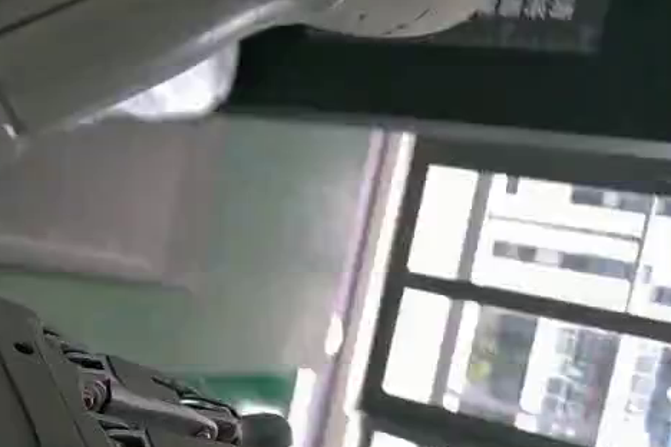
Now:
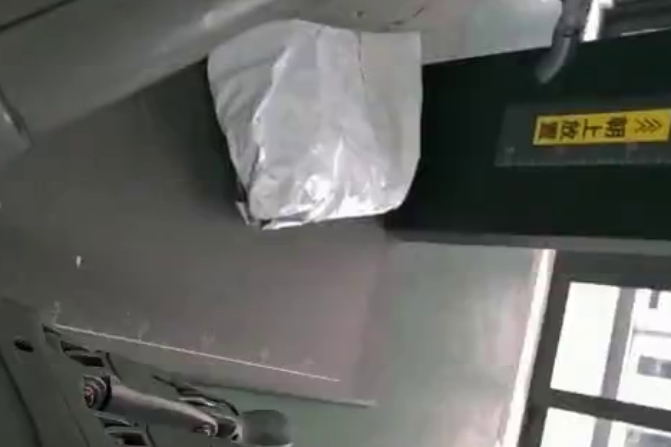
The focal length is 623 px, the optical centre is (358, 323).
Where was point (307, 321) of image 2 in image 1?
[108, 201]
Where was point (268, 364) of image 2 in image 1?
[63, 247]
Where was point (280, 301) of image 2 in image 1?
[72, 179]
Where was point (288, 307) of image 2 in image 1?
[83, 185]
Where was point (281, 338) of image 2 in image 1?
[77, 219]
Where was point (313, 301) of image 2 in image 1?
[113, 180]
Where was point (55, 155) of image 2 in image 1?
out of view
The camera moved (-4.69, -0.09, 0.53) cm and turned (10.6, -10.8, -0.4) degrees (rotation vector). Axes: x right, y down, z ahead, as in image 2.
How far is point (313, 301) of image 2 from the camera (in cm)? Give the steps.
Match in image 1: (113, 180)
Lens distortion: small
Without the rotation = (113, 180) rotated by (-10.6, 10.8, 0.4) degrees = (246, 301)
Shift in x = 246 − 313 = -67 px
Pixels from centre = 246 − 358 = -112 px
Depth = (focal length × move right − pixels from centre × move ahead) ÷ shift = (623 × (-4.69) − (-112) × 0.53) ÷ (-67) = (-2921.87 − (-59.36)) ÷ (-67) = -2862.51 ÷ (-67) = 42.7 cm
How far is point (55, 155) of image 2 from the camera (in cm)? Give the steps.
Match in image 1: out of view, so can't triangulate
Depth by eye ≈ 27.2 cm
